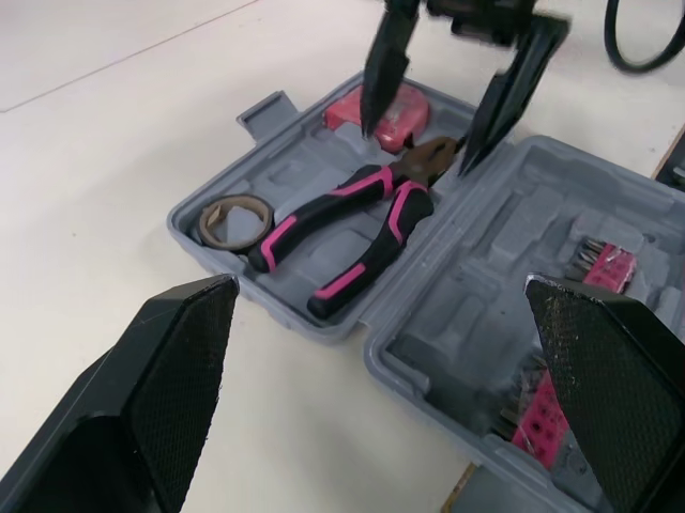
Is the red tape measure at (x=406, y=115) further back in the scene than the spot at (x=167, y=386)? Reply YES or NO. YES.
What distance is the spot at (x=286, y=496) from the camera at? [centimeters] Around 16.5 centimeters.
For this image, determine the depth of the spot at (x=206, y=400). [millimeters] Around 79 millimeters.
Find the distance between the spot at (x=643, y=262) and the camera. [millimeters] Around 229 millimeters.
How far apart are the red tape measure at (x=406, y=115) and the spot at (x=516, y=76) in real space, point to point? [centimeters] Around 8.4 centimeters.
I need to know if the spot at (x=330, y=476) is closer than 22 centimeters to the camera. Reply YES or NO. YES.
